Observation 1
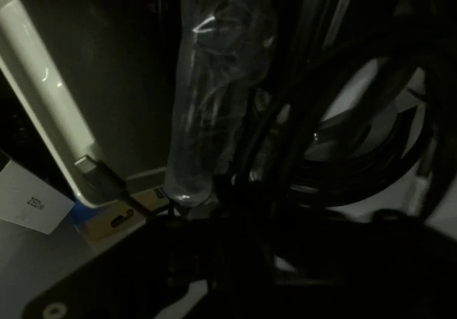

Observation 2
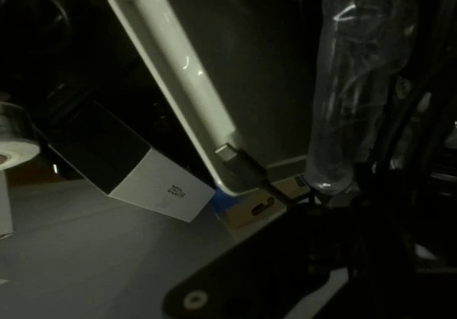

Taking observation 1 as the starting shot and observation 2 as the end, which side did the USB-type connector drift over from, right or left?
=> left
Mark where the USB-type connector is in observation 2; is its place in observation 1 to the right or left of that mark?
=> left
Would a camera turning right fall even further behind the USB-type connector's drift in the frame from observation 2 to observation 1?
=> yes
